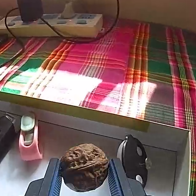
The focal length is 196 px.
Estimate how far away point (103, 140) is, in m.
0.193
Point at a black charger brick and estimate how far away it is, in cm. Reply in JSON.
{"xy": [29, 4], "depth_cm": 35.3}
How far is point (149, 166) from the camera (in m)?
0.166
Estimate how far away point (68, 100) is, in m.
0.237
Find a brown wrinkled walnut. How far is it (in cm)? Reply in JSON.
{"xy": [84, 167], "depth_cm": 10.7}
